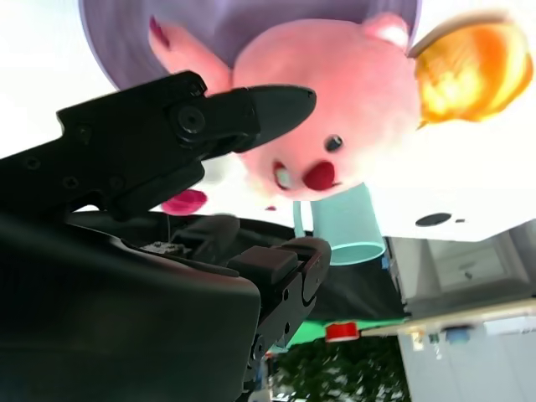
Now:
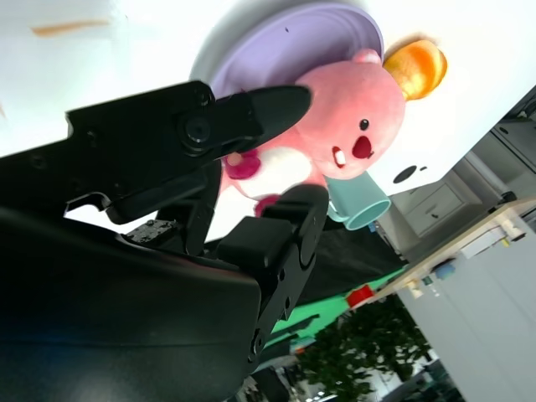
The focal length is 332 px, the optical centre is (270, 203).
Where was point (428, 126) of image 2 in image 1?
[480, 169]
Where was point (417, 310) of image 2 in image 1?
[411, 362]
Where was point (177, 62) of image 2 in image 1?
out of view
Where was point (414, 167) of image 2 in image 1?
[448, 215]
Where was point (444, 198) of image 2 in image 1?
[486, 260]
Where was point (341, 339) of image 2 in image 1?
[328, 355]
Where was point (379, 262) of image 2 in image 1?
[377, 304]
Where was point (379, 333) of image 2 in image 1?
[368, 366]
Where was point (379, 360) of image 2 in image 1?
[358, 391]
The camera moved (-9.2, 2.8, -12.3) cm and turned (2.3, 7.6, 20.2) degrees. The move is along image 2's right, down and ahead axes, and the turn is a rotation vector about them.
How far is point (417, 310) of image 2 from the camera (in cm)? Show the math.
Same point in image 1: (411, 362)
Lens distortion: small
Corrected for the turn = (411, 362) rotated by (-2.3, -7.6, -20.2) degrees = (410, 320)
Disparity in y = 320 - 310 = 10 px
Pixels from centre = 320 - 203 = 117 px
Depth = (focal length * move down - pixels from centre * move ahead) / disparity = (332 * 2.8 - 117 * (-12.3)) / 10 = (929.6 - (-1439.1)) / 10 = 2368.7 / 10 = 236.9 cm
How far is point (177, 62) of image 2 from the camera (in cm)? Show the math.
Same point in image 1: out of view, so can't triangulate
Depth by eye: about 26.9 cm
